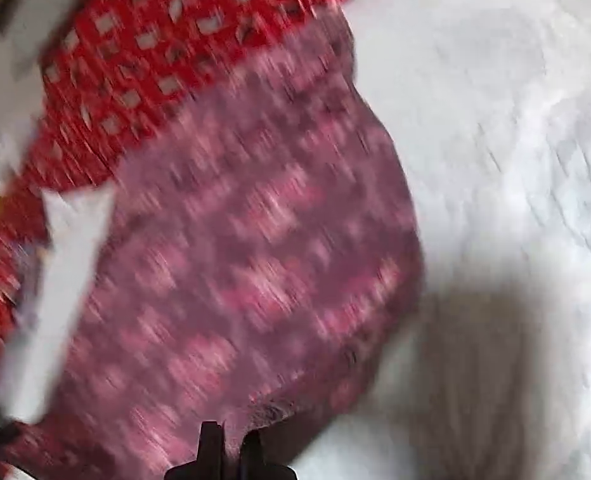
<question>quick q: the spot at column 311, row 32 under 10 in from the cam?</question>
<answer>No.</answer>
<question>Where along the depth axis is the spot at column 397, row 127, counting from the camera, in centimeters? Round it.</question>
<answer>29 cm.</answer>
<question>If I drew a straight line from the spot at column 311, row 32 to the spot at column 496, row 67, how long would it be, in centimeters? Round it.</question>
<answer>22 cm.</answer>
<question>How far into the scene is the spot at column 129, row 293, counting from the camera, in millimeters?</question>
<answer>377 mm.</answer>
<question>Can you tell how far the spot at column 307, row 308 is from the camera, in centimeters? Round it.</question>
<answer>25 cm.</answer>
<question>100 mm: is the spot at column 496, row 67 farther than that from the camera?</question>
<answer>Yes.</answer>
